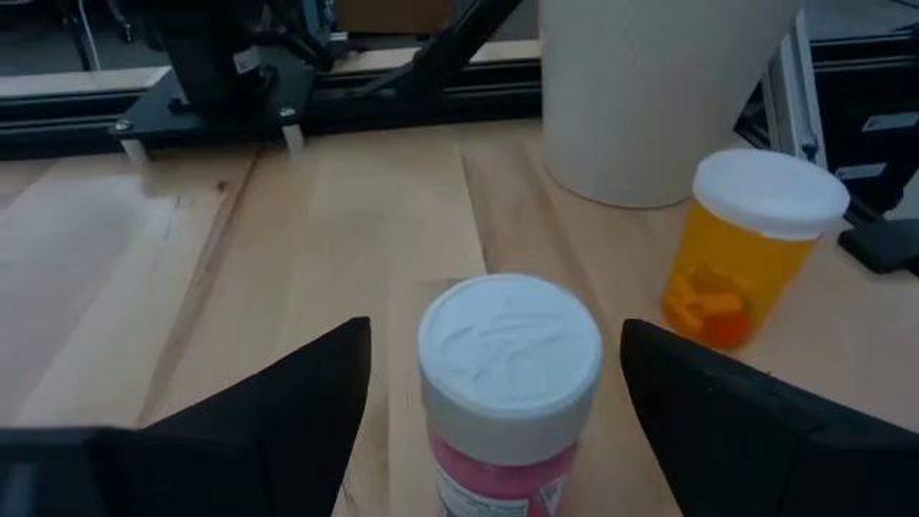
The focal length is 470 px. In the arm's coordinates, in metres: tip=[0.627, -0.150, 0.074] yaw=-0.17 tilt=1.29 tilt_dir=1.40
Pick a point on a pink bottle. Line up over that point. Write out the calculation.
Pink bottle: pixel (506, 381)
Going straight down, the gripper lands at: (505, 343)
Error right in the image ≈ -0.002 m
Error up in the image ≈ -0.020 m
Image right, in the arm's axes = (cos(yaw), sin(yaw)) = (cos(-0.17), sin(-0.17)) = (0.986, -0.169)
Image up, in the arm's axes = (-sin(yaw), cos(yaw)) = (0.169, 0.986)
Move = error right × image right + error up × image up = -0.002 × (0.986, -0.169) + (-0.020) × (0.169, 0.986) = (-0.005, -0.019) m
Target = tip + move = (0.627, -0.150) + (-0.005, -0.019) = (0.622, -0.169) m
Length of the move = √((-0.005)² + (-0.019)²) = 0.01965 m
Lined up before moving (within 0.02 m)? 0.01965 < 0.02, so yes
